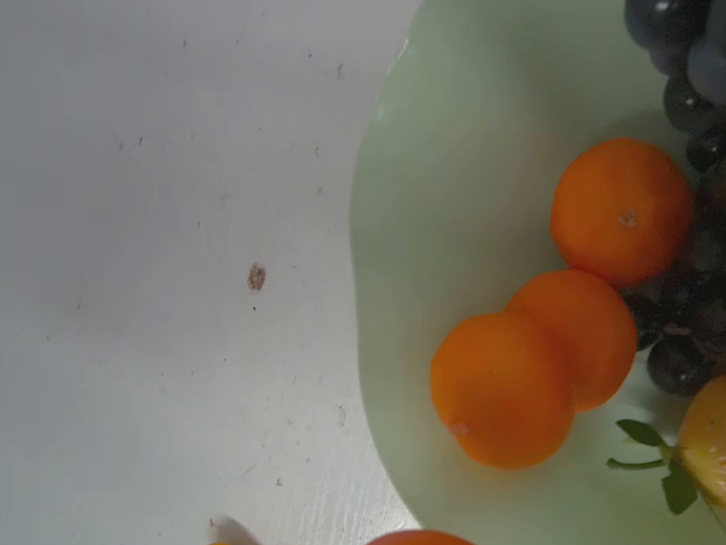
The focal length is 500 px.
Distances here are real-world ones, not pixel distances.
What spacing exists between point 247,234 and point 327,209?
0.044 m

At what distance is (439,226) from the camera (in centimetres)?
15.7

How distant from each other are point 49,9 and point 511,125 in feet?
0.917

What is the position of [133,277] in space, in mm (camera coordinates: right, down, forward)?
(-120, 4, 267)

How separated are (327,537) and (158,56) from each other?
0.229 meters

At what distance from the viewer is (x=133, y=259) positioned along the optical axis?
0.875ft

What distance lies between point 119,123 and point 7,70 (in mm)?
105

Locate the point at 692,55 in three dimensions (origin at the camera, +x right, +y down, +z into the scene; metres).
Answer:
(0.068, -0.041, 0.104)

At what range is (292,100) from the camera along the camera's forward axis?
0.222m

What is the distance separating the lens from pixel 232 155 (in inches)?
9.34

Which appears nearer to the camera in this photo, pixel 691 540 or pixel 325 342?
pixel 691 540

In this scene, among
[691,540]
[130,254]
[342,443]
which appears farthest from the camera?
[130,254]

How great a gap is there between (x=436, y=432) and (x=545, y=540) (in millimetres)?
43

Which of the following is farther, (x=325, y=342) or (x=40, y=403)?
(x=40, y=403)

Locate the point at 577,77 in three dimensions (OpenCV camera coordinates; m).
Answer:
(0.063, -0.052, 0.149)

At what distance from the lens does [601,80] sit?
0.148m

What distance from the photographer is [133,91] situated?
10.55 inches

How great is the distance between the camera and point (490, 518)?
0.137 m

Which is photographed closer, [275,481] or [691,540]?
[691,540]

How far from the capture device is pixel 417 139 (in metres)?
0.148

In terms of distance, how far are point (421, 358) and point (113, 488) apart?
22.0 cm

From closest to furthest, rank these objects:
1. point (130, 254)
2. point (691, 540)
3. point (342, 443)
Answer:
1. point (691, 540)
2. point (342, 443)
3. point (130, 254)

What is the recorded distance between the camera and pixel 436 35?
0.454 ft
